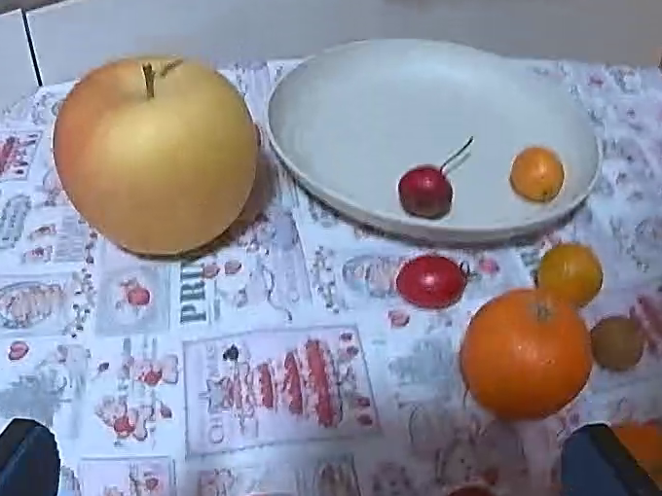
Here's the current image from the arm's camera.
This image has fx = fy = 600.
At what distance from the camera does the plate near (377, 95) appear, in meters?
0.373 meters

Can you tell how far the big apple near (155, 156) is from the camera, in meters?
0.227 meters

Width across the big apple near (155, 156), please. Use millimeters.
91 millimeters

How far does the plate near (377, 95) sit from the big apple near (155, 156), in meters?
0.191 meters

